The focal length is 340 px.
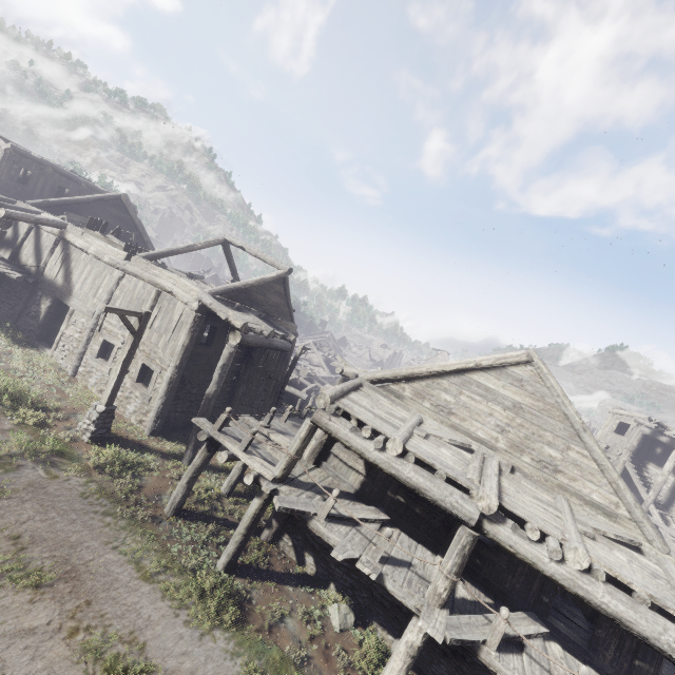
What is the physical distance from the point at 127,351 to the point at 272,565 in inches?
324

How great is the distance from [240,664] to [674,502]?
29.6 meters

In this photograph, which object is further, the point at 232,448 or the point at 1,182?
the point at 1,182

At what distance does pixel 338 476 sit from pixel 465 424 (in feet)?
13.9

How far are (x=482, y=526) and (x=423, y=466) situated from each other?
2.65 m

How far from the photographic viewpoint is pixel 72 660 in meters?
5.84

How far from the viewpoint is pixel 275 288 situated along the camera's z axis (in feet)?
58.7

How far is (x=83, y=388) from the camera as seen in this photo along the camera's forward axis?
46.6ft

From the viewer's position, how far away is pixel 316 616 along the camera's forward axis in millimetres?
9078

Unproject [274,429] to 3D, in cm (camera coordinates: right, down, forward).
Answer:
(-229, 337, 1234)

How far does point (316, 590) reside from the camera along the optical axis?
9.94m

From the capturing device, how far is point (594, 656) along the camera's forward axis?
7.94 meters

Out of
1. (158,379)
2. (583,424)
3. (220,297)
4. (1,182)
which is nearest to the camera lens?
(583,424)

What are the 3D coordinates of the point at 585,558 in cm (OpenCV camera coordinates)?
(493, 438, 670)

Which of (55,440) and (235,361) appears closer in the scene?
(55,440)

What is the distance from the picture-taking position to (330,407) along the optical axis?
9.04 m

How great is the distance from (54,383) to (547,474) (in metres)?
17.8

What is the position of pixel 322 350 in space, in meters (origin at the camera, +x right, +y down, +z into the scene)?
(-2.11, 1.82, 46.56)

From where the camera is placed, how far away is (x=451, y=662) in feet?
29.2

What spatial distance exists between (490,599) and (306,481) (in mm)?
5527

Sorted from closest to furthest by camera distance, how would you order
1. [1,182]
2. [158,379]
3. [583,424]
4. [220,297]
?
[583,424] → [158,379] → [220,297] → [1,182]

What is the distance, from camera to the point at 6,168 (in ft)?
67.9
